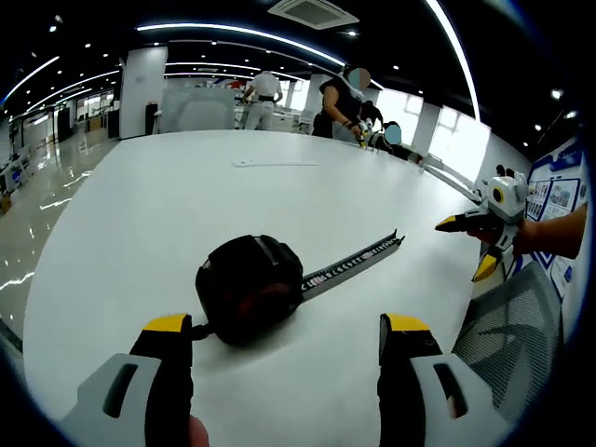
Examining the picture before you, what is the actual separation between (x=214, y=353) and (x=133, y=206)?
0.30 meters

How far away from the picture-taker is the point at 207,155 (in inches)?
21.14

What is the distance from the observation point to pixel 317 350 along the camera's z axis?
0.16m

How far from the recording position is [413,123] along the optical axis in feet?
14.16

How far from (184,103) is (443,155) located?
5618 mm

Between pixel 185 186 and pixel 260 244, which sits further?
pixel 185 186

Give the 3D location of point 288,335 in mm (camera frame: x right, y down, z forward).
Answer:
(-6, 104, 168)

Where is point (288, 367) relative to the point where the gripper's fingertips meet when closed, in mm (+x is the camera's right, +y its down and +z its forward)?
(-9, 66, 26)

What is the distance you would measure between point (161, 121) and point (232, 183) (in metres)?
0.84

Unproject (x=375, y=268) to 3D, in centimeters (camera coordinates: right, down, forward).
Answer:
(12.2, 6.4, 27.5)

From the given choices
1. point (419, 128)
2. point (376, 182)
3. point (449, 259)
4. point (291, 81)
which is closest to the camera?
point (449, 259)

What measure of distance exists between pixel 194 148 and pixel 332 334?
681 millimetres

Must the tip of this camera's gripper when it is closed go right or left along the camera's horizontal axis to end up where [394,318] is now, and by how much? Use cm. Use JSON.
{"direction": "right", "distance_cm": 5.3}

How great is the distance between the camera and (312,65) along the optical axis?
14.151 feet

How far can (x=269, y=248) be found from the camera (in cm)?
13.6

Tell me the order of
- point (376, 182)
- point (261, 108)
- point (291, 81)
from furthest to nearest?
point (291, 81) > point (261, 108) > point (376, 182)

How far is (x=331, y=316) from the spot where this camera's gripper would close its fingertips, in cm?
9.7

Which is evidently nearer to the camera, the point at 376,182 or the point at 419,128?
the point at 376,182

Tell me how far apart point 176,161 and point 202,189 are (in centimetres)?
21.1

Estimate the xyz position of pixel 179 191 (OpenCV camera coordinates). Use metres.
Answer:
(-0.228, -0.069, 0.339)

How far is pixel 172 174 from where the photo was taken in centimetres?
39.6

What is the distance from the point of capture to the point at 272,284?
125 millimetres

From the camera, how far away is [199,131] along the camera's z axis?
0.84 meters

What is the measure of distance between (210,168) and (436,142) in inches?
227.78

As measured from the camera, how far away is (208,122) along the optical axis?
953mm

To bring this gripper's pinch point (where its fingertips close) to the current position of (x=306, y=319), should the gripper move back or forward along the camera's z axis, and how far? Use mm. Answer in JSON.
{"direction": "forward", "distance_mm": 71}

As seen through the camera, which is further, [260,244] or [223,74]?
[223,74]
